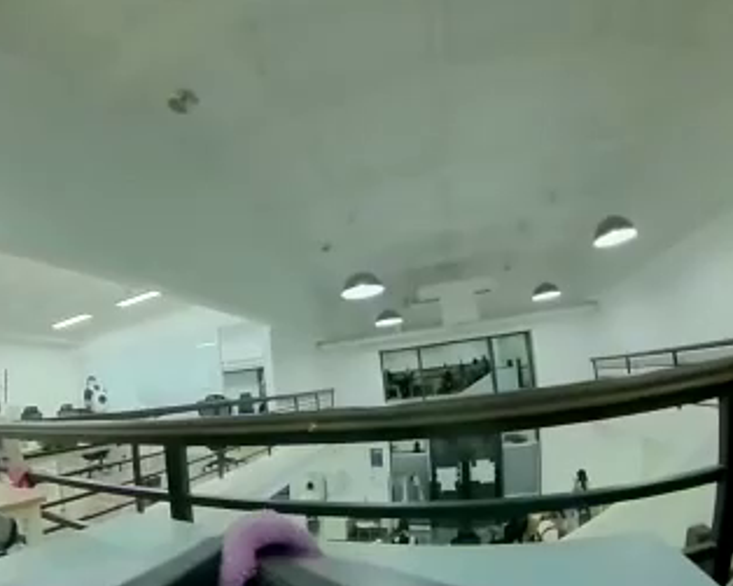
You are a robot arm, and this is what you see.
pixel 253,64 distance to camera	260cm
camera depth of pixel 409,458	717cm
farther from camera (pixel 388,108 vs pixel 131,162)	pixel 388,108
farther-by pixel 187,281 vs pixel 138,108	78cm
depth at pixel 71,78	199cm
pixel 187,281 ↔ pixel 131,162 distance	130cm
